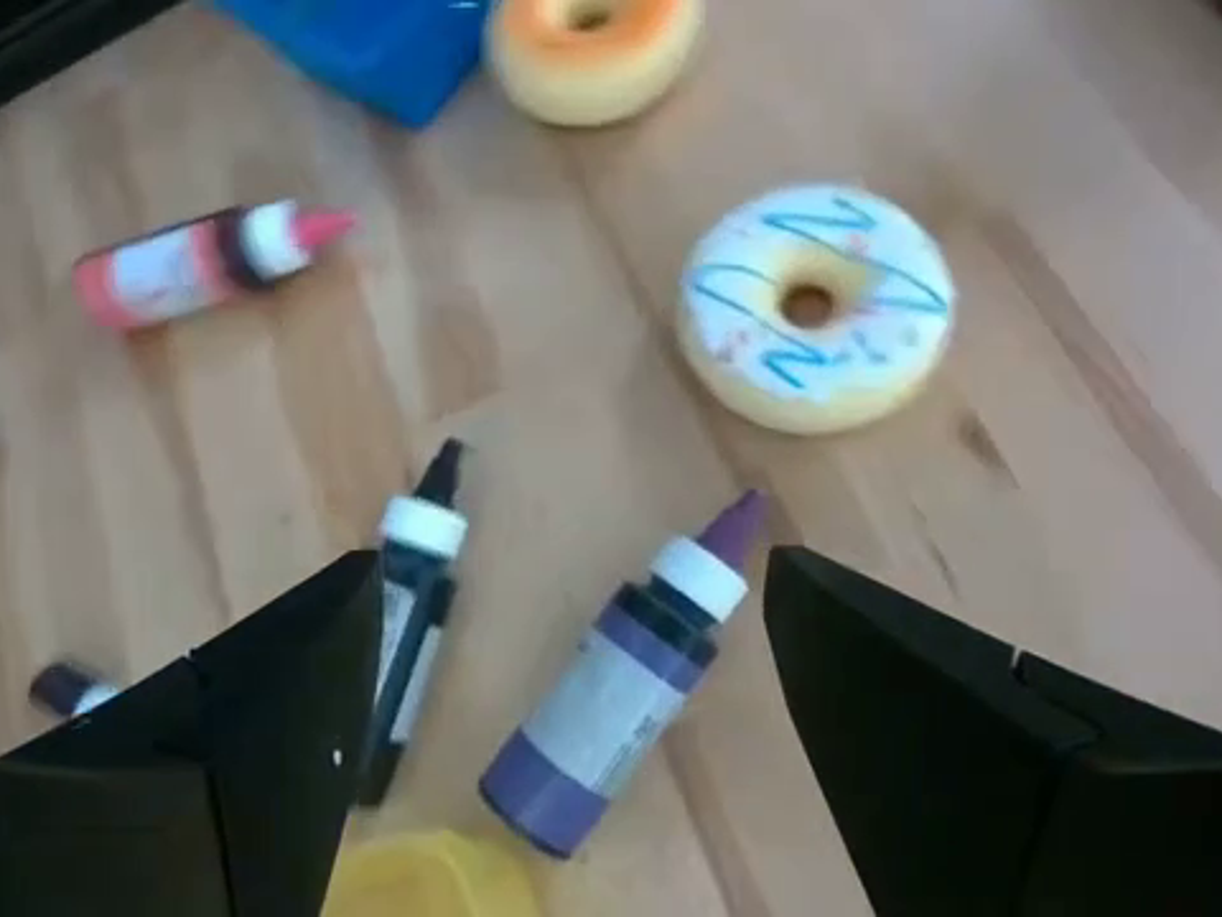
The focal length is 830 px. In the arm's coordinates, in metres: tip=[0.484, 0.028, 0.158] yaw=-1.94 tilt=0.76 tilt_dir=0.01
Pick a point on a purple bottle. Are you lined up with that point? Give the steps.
Purple bottle: at (614, 689)
Going straight down, the gripper lands at: (725, 682)
Error right in the image ≈ -0.027 m
Error up in the image ≈ -0.003 m
Image right, in the arm's axes = (cos(yaw), sin(yaw)) = (cos(-1.94), sin(-1.94)) = (-0.361, -0.933)
Image up, in the arm's axes = (-sin(yaw), cos(yaw)) = (0.933, -0.361)
Move = error right × image right + error up × image up = -0.027 × (-0.361, -0.933) + (-0.003) × (0.933, -0.361) = (0.007, 0.026) m
Goal = tip + move = (0.484, 0.028) + (0.007, 0.026) = (0.491, 0.054) m
Length of the move = √(0.007² + 0.026²) = 0.027 m
Lined up (within 0.02 m)? 0.027 ≥ 0.02, so no
